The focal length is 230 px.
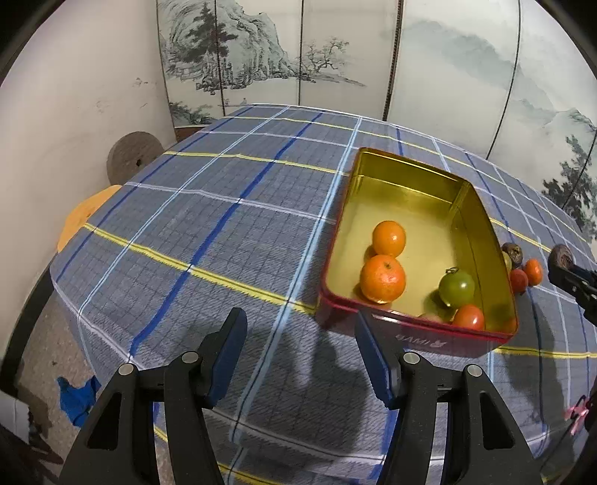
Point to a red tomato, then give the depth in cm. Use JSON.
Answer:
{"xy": [468, 317], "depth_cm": 14.6}

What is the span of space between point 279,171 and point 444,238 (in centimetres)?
24.5

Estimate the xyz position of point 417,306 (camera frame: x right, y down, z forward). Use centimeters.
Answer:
(10.8, 4.9, 18.5)

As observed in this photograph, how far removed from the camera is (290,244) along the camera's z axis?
229mm

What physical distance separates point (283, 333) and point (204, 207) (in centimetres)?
18.5

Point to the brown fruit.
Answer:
[562,256]

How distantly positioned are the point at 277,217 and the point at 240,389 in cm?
18.0

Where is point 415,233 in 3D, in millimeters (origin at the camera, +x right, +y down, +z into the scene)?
(136, -22, 245)

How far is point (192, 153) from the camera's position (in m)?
0.369

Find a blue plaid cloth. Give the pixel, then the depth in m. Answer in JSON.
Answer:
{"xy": [224, 231], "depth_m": 0.239}

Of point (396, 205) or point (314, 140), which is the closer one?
point (396, 205)

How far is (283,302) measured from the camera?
7.42 inches

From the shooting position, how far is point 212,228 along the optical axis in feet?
0.794

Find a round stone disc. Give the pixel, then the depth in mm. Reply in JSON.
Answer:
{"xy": [133, 155], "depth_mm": 1093}

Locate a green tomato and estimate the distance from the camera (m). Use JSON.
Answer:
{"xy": [456, 288], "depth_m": 0.166}

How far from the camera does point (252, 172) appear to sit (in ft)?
1.041

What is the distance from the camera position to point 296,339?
0.168m

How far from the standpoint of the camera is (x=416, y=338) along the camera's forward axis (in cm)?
14.3

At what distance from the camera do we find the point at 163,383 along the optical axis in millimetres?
61

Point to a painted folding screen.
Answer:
[448,67]

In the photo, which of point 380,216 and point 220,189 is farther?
point 220,189

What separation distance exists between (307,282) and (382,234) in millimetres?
82

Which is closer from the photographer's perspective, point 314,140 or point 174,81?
point 314,140
